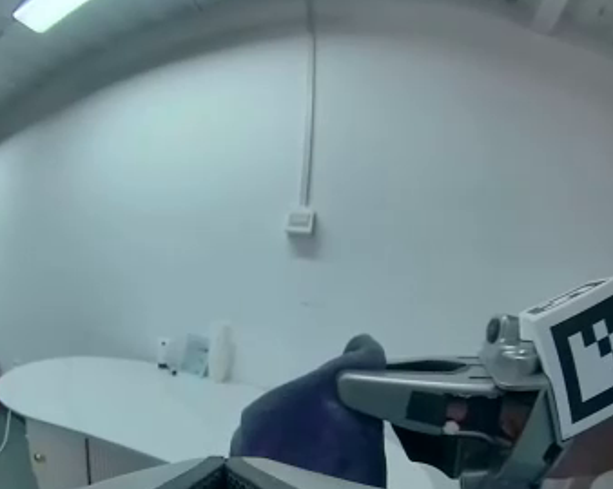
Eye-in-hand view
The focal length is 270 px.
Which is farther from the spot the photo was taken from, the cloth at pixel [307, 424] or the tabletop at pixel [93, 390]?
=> tabletop
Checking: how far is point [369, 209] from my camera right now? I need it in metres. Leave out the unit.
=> 0.953
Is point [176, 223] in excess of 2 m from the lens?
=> No.
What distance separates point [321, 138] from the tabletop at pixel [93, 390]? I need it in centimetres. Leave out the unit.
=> 111.5
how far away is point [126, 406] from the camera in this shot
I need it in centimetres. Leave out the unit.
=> 48.9
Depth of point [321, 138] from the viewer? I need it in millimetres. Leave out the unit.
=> 1031
